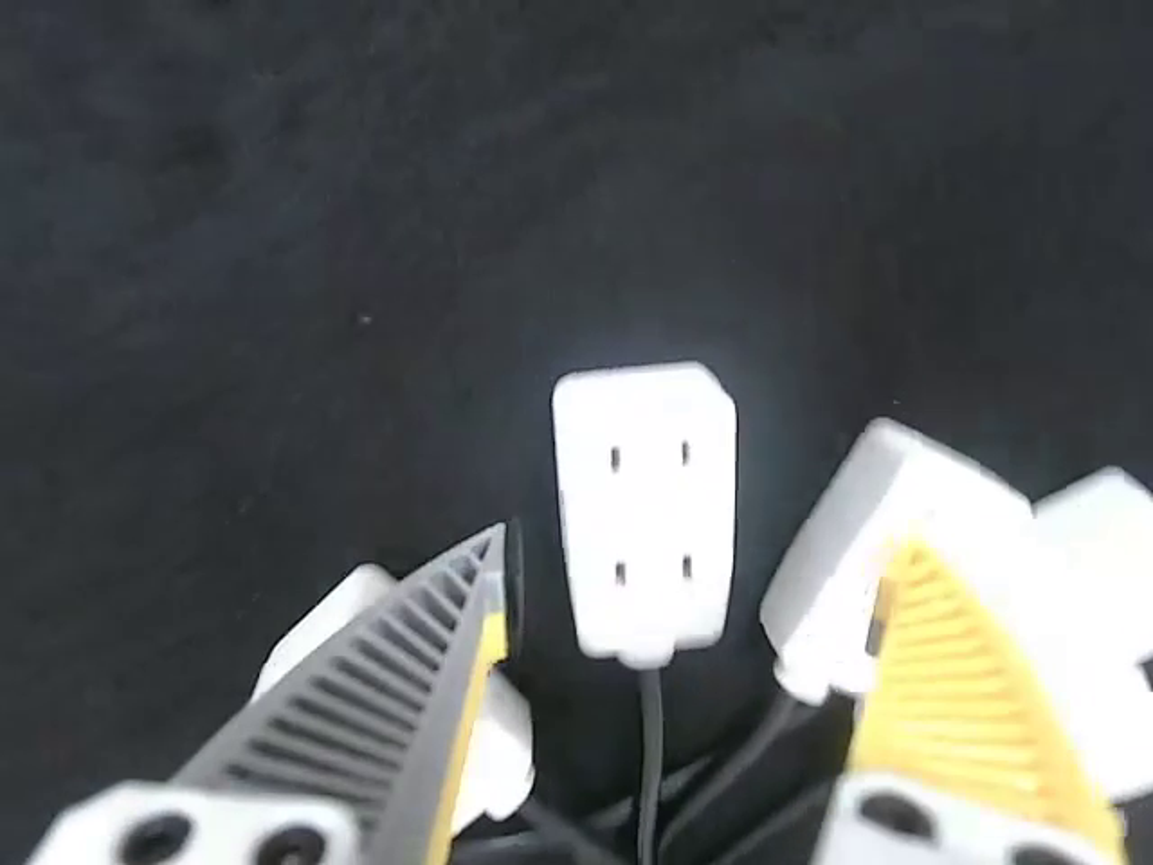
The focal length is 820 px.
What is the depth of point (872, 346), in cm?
15.4
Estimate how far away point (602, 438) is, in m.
0.14
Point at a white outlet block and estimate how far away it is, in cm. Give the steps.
Position in the image: (645, 433)
Edge pixels: (562, 522), (733, 510)
Apparent size = sqrt((733 - 562)^2 + (522 - 510)^2) = 171 px
Physical size ≈ 3.0 cm
Distance from the camera = focal length * physical size / apparent size = 820 * 3.0 / 171 = 14.4 cm
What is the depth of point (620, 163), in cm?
13.6
